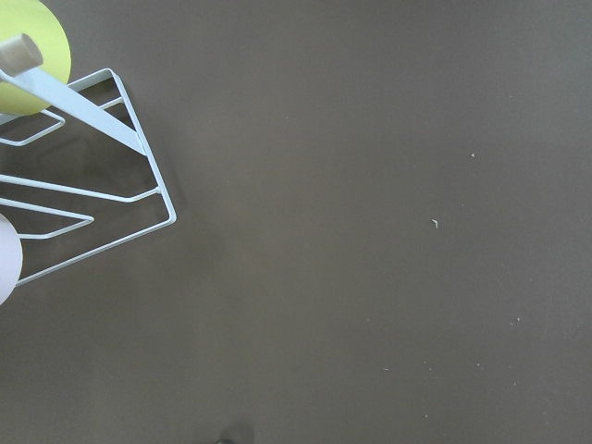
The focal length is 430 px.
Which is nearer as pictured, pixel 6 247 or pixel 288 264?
pixel 6 247

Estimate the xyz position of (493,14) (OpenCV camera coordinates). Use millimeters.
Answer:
(164, -175, 356)

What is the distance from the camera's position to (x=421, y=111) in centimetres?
35.3

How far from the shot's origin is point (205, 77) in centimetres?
35.4

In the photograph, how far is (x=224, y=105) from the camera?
35.3cm

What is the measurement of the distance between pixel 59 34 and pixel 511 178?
1.124ft

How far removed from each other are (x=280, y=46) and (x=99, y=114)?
159mm

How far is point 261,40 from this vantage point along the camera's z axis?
355 millimetres

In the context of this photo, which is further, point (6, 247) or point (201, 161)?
point (201, 161)

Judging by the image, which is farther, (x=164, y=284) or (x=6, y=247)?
(x=164, y=284)

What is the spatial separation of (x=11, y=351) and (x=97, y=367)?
7.1 centimetres

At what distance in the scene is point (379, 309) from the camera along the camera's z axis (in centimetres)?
34.8

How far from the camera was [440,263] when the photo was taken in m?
0.35

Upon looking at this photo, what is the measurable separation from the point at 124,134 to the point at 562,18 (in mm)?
364

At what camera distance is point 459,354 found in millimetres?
346

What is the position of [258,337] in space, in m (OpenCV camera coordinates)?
(-0.030, 0.091, 0.346)

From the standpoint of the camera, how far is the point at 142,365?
0.34m

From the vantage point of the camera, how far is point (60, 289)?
0.35 metres

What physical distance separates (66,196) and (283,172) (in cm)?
17.8

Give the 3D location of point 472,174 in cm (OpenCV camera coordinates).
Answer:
(14.4, -4.1, 35.2)

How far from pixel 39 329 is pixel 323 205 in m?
0.25
